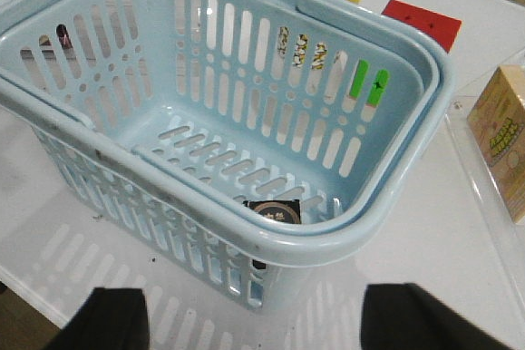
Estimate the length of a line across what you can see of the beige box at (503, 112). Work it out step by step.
Physical size: about 14.4 cm
Opposite edges: (503, 65), (503, 198)
Size in pixels = 198 - 65 = 133 px
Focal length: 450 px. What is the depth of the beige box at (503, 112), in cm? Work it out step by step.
Distance = focal length * physical size / size in pixels = 450 * 14.4 / 133 = 48.7 cm
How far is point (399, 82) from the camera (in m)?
0.355
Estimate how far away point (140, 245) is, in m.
0.430
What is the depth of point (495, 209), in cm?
48.5
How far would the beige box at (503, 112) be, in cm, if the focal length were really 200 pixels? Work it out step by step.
Distance = focal length * physical size / size in pixels = 200 * 14.4 / 133 = 21.7 cm
